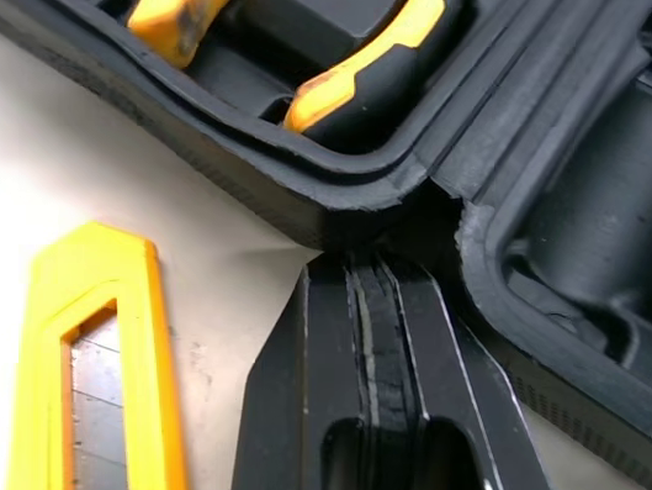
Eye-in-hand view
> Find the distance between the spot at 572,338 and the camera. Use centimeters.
6.5cm
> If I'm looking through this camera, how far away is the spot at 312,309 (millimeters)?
68mm
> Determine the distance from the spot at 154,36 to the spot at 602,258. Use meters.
0.094m
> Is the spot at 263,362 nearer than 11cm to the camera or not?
yes
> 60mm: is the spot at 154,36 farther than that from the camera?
yes
